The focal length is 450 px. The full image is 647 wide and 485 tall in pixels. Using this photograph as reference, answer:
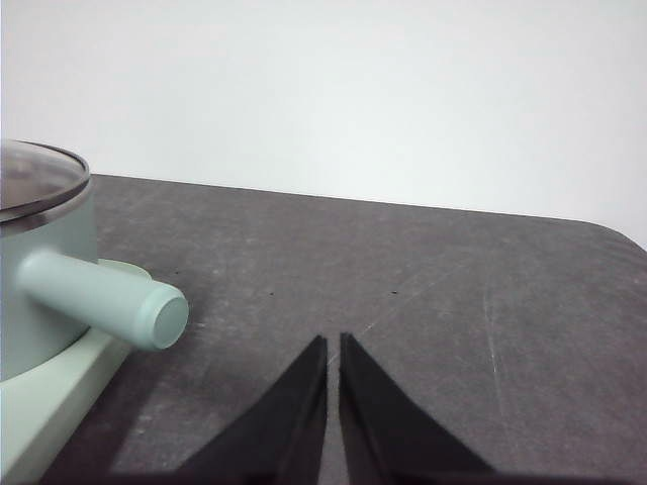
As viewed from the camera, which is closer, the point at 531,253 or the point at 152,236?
the point at 152,236

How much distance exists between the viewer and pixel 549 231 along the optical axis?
0.680 m

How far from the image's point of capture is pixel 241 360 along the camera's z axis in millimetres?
353

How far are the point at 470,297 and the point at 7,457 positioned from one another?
40.1 centimetres

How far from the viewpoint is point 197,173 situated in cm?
73.0

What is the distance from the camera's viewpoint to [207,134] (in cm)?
70.5

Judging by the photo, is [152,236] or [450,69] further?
[450,69]

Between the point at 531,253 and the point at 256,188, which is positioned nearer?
the point at 531,253

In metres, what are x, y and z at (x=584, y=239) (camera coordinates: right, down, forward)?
(0.366, -0.001, 0.663)

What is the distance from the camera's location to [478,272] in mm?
533

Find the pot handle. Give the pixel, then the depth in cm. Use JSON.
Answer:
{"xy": [102, 297], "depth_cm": 20.9}

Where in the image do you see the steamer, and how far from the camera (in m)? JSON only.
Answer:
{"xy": [35, 273], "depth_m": 0.224}

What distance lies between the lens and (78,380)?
9.57 inches

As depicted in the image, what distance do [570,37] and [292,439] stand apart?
71.9 cm

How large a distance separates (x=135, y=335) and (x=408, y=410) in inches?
6.09

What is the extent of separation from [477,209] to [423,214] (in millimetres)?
103

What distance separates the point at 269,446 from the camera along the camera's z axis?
0.238 ft

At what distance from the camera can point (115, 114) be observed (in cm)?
69.7

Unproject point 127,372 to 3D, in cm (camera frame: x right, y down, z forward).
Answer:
(-14.6, 9.4, 32.9)
